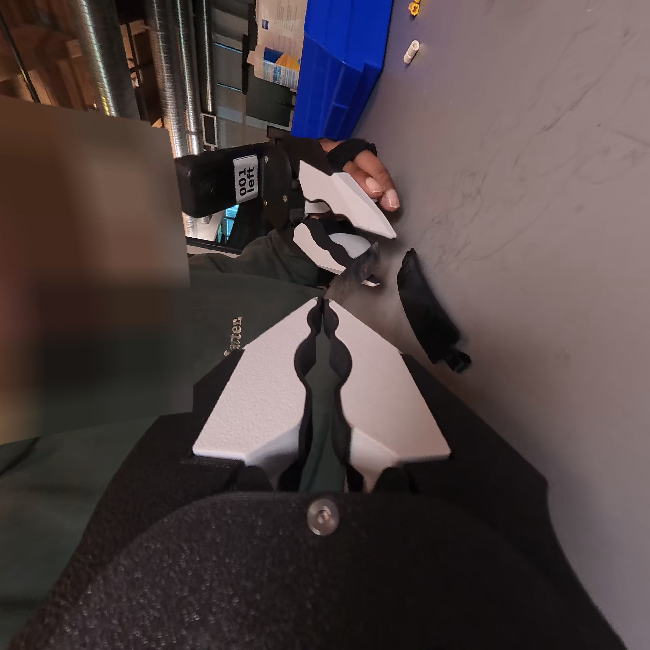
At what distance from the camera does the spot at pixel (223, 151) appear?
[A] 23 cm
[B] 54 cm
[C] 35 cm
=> A
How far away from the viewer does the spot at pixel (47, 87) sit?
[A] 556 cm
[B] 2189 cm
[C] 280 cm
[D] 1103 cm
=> C
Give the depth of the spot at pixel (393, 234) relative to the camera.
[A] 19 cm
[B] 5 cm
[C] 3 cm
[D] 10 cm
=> A
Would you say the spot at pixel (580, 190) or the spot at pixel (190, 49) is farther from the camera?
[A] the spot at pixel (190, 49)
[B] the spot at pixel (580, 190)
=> A
